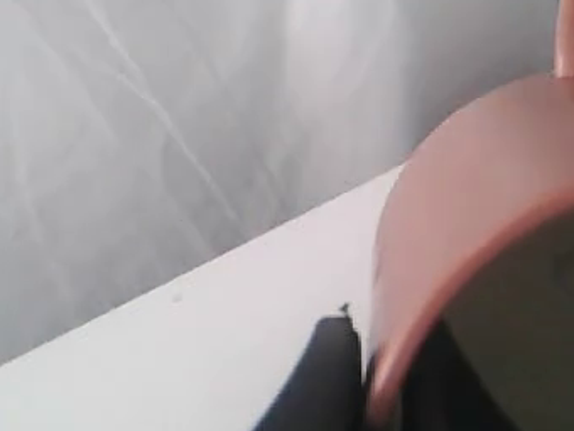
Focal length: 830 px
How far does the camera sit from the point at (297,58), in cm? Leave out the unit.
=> 71.3
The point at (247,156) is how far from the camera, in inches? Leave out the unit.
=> 29.4
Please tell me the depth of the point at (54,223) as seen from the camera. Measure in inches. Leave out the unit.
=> 28.7
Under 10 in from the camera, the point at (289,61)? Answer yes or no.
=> No
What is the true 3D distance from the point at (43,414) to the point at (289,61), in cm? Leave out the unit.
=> 33.4
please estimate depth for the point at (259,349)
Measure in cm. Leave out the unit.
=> 59.7
